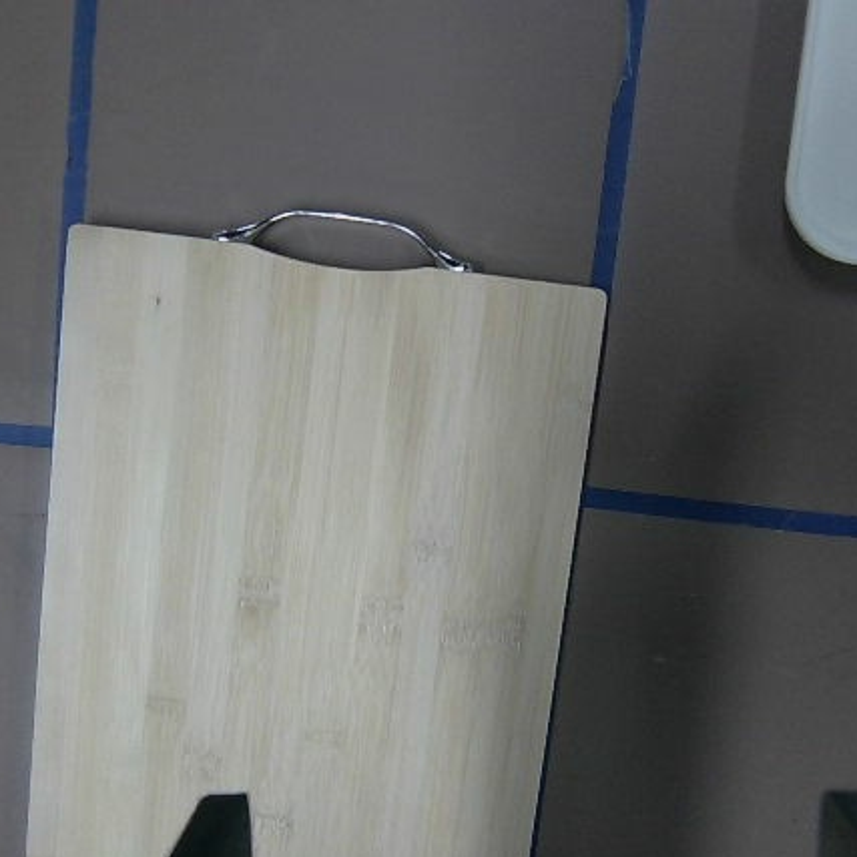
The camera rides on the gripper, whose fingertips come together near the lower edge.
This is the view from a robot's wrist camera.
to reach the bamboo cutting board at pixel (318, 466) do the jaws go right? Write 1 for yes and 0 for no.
0

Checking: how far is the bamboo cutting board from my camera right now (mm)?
425mm.

